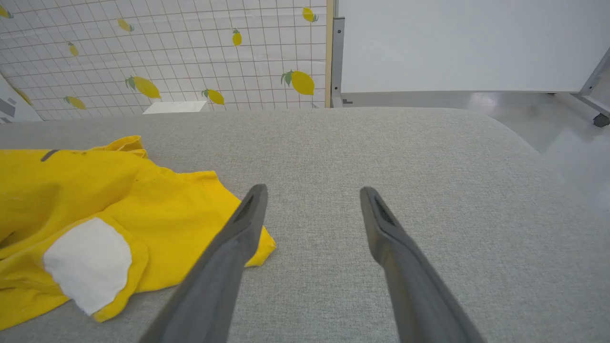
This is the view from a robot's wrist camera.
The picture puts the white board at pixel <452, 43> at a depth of 88.6 centimeters.
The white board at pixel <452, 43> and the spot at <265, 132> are 94.0 centimeters apart.
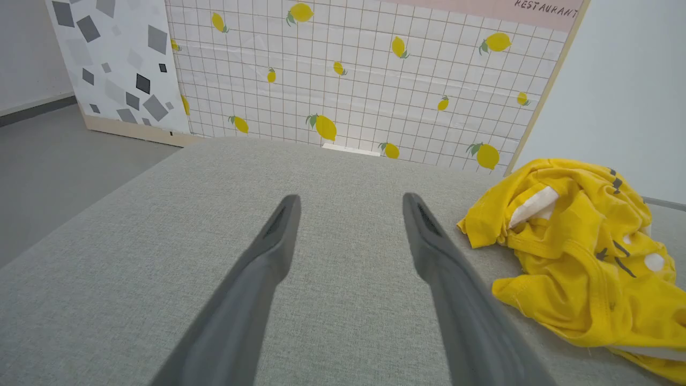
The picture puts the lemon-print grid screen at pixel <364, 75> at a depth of 84.1 centimeters.
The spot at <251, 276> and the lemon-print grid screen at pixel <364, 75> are 86.2 centimeters apart.
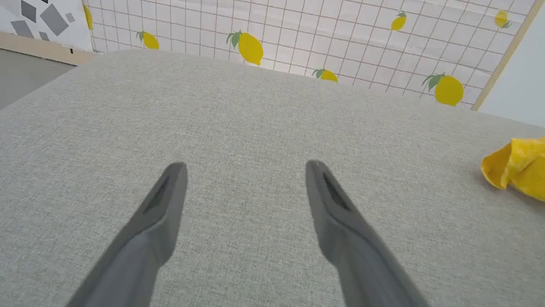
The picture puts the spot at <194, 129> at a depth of 27.5 centimeters.
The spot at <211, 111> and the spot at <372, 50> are 70.2 centimeters apart.
